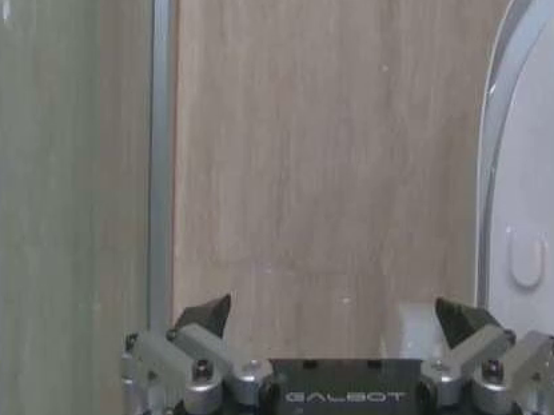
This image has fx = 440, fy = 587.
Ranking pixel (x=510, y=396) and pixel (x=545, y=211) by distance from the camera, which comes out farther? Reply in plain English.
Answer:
Pixel (x=545, y=211).
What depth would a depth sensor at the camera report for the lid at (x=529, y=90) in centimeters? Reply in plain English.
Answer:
The depth is 39.4 cm.
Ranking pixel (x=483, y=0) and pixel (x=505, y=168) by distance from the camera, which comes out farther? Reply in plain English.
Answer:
Pixel (x=483, y=0) is farther.
